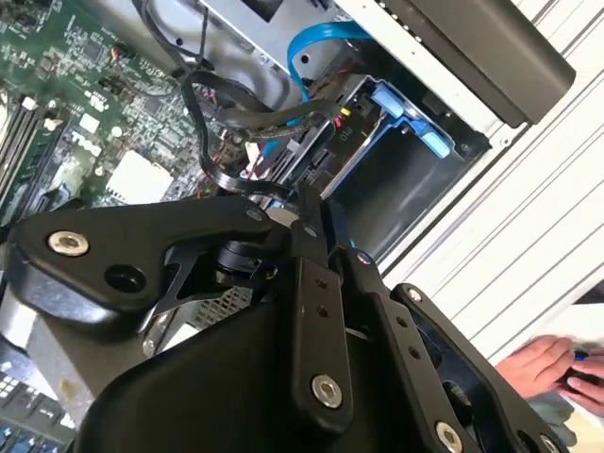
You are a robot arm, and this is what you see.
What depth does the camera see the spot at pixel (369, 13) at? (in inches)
I'd estimate 6.1 inches.
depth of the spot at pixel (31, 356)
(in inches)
2.8 inches.
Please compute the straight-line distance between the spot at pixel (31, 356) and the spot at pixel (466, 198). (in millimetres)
approx 366 millimetres
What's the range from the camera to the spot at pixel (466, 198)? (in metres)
I'd estimate 0.364 metres.
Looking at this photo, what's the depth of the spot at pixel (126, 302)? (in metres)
Around 0.068 metres.
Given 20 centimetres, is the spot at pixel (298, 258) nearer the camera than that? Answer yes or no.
Yes.
